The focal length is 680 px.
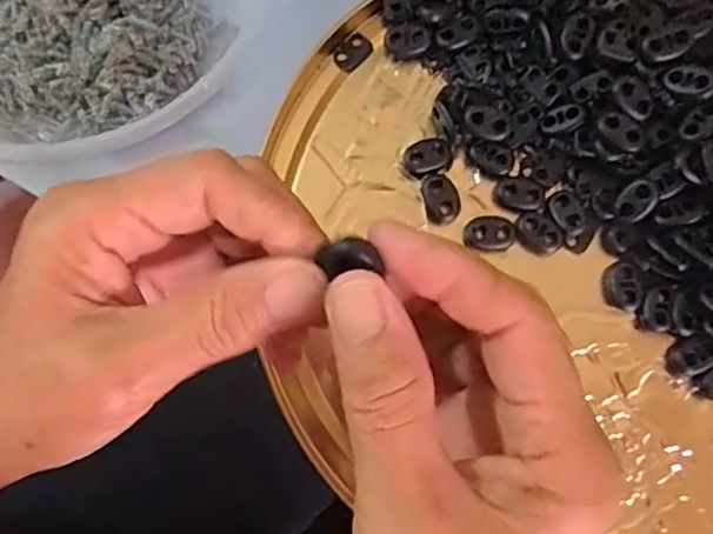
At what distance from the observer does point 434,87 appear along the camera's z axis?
322 mm

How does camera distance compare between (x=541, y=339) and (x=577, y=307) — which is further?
(x=577, y=307)

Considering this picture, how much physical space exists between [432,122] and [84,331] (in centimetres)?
18.9

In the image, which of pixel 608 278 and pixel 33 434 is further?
pixel 608 278

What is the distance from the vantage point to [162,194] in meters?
0.183

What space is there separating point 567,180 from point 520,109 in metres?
0.039

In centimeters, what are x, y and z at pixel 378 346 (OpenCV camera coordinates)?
(0.5, 2.0, 17.1)

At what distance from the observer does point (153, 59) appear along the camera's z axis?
30.1cm

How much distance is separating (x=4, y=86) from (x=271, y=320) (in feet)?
0.656

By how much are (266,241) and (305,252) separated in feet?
0.037

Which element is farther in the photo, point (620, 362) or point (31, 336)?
point (620, 362)

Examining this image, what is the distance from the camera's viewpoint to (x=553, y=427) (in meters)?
0.166

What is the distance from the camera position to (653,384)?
0.296 metres

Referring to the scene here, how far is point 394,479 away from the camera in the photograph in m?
0.161

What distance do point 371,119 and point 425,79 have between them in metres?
0.033

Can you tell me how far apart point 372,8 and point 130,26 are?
0.110 m

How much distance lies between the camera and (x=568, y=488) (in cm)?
16.2

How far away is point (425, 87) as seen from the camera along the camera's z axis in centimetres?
32.2

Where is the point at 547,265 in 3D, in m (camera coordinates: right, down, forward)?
(0.086, -0.001, 0.307)

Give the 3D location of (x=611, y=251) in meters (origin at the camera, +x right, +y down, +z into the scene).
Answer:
(0.115, -0.007, 0.308)

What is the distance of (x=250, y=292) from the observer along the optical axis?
0.185 meters
